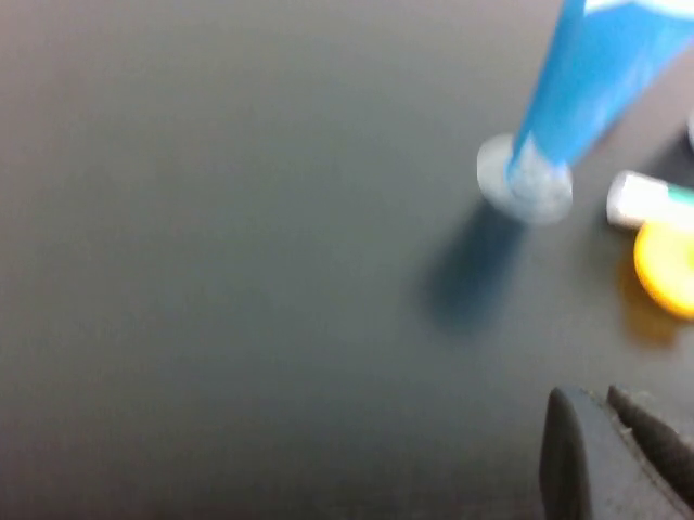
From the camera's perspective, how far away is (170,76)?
14.11 inches

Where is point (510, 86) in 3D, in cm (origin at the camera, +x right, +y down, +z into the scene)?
(9.9, -11.2, 41.2)

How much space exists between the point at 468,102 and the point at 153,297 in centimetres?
22.5

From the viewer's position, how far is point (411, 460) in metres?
0.245

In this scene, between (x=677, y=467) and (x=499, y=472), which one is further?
(x=499, y=472)

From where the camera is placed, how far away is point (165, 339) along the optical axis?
0.257 m

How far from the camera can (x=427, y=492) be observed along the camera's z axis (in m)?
0.239

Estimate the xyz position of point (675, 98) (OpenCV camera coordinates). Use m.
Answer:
(0.213, -0.111, 0.437)

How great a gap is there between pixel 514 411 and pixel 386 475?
6.1 centimetres

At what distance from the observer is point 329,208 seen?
31.7cm

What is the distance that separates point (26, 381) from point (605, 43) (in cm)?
25.2

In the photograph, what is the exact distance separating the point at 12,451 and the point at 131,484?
4.1cm

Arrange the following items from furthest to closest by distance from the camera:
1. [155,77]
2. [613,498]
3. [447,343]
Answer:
[155,77], [447,343], [613,498]

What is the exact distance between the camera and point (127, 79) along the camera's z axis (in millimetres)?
350

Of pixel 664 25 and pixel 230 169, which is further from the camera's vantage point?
pixel 230 169

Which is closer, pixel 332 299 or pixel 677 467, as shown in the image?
pixel 677 467

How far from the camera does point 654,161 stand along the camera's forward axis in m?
0.388

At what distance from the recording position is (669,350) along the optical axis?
0.987ft

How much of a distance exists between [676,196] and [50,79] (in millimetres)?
325

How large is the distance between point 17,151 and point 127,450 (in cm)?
15.8

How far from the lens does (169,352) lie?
253 mm

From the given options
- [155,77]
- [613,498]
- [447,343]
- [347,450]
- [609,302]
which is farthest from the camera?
[155,77]

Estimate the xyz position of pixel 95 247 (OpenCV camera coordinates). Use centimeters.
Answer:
(-10.6, -0.8, 27.8)
